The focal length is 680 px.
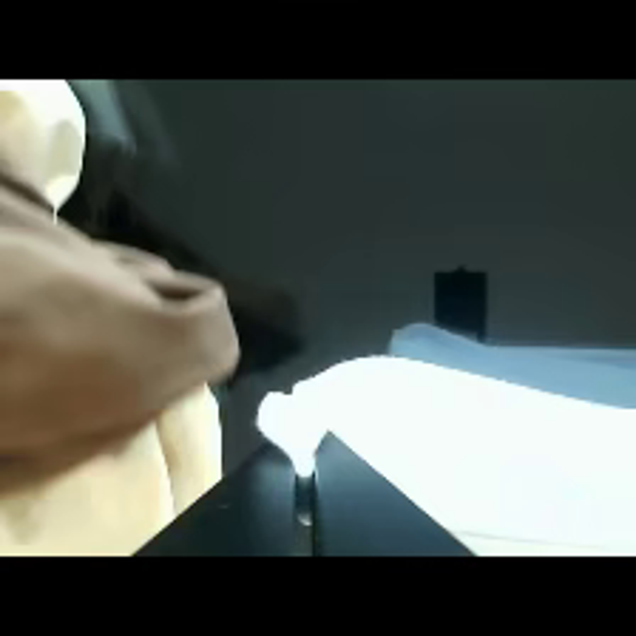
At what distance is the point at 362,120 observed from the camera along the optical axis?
30.5 centimetres

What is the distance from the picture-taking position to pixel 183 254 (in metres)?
0.333

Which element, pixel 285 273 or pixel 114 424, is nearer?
pixel 114 424

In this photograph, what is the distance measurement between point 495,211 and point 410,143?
0.157ft

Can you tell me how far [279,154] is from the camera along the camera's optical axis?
0.317m

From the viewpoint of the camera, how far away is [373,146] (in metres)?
0.302

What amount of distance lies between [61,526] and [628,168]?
10.34 inches

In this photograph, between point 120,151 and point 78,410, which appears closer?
point 78,410

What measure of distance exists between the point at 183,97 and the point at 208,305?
15.3cm

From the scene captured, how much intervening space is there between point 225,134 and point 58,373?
16.2cm

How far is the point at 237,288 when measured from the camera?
1.069 feet

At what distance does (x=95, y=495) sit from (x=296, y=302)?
0.121 metres

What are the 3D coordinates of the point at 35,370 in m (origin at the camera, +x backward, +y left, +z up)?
(-0.207, 0.079, -0.013)

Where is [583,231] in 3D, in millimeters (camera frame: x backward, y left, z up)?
(-276, -116, 40)

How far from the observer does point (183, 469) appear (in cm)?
28.6

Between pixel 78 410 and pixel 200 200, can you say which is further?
pixel 200 200

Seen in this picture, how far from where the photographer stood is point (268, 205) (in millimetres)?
319

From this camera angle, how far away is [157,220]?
337mm

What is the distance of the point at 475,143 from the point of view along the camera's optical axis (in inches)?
11.39

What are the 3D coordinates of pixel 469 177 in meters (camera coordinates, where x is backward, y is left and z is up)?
(-0.289, -0.073, 0.064)

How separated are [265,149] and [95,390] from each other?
15.5 centimetres
